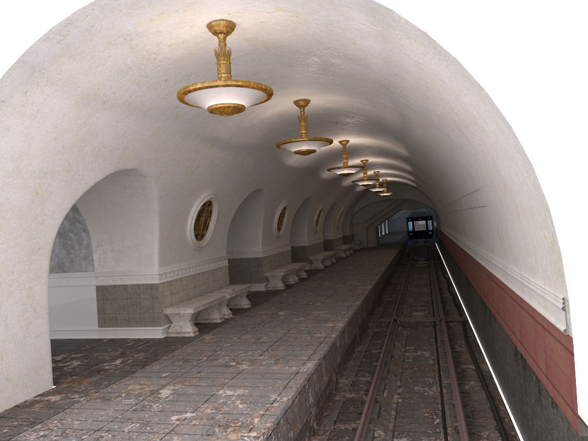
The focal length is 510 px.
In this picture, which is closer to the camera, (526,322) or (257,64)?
(526,322)

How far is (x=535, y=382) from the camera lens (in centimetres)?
542

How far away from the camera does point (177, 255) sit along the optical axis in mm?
9801

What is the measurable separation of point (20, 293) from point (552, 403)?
5811 millimetres

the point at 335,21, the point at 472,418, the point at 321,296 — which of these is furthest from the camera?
the point at 321,296

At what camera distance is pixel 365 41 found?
503 cm

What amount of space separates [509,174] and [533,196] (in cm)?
64

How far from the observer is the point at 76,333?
951 cm

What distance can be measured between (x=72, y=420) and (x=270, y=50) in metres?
4.69

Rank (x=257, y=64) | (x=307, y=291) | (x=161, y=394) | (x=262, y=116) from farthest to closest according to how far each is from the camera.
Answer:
1. (x=307, y=291)
2. (x=262, y=116)
3. (x=257, y=64)
4. (x=161, y=394)

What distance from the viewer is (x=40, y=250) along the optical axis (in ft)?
20.6

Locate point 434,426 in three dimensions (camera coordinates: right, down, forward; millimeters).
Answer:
(2009, 2943, 7259)

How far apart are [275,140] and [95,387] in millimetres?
6587

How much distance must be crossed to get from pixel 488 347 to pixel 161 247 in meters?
6.44

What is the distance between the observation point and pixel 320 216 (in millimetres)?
22719

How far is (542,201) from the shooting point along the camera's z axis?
3656 millimetres

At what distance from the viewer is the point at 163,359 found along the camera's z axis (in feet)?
24.6

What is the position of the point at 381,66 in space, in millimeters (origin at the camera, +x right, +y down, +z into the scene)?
(978, -1721, 5685)

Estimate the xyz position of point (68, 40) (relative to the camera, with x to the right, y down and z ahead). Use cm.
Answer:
(-211, -168, 476)

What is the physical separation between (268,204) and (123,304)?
6347 mm

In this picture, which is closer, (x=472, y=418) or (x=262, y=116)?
(x=472, y=418)

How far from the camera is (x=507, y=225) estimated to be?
5541 millimetres

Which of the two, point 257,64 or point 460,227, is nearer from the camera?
point 257,64
